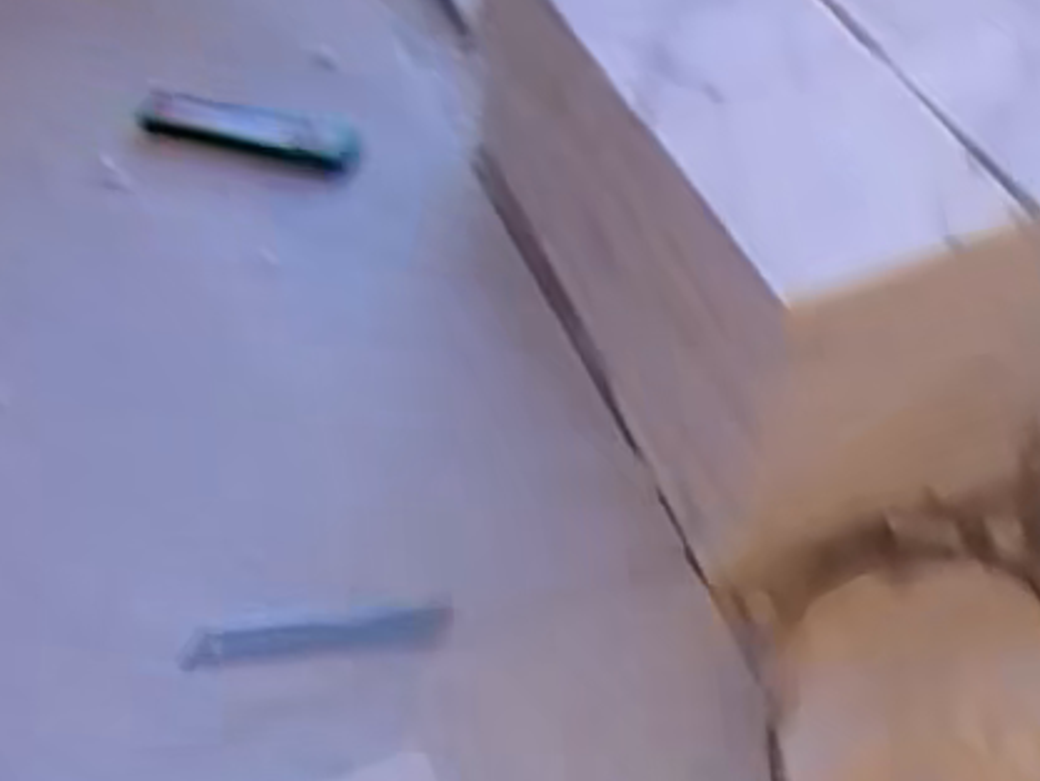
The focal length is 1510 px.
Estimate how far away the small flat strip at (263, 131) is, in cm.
79.1
